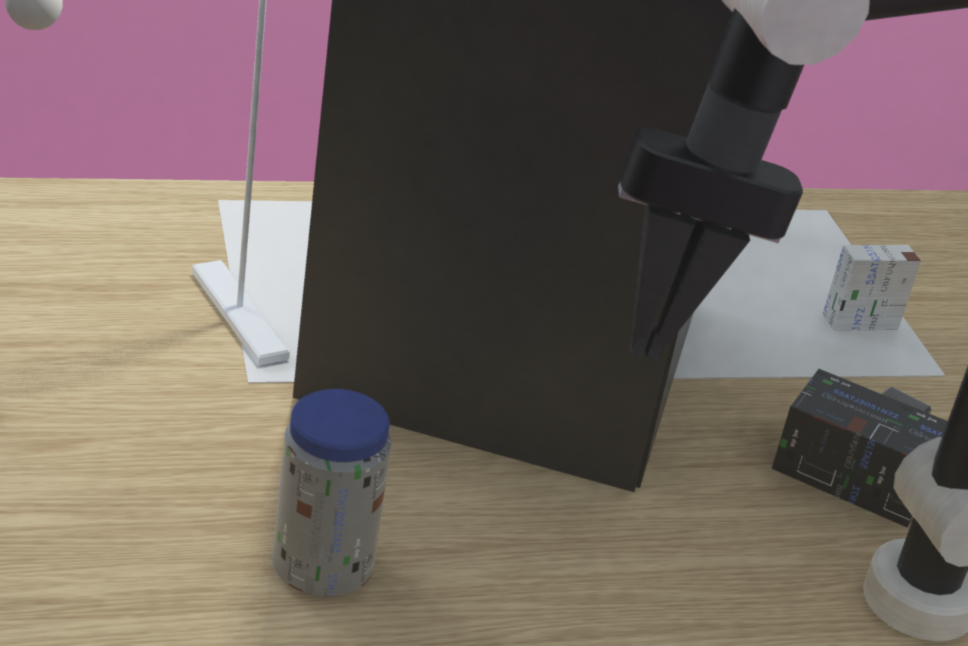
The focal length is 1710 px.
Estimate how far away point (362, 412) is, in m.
1.248
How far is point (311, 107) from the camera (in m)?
3.987
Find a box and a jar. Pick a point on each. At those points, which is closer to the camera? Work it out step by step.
Box: pixel (870, 287), depth ≈ 169.0 cm
Jar: pixel (331, 492), depth ≈ 122.9 cm
Depths: 122.9 < 169.0
Closer: jar
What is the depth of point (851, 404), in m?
1.484
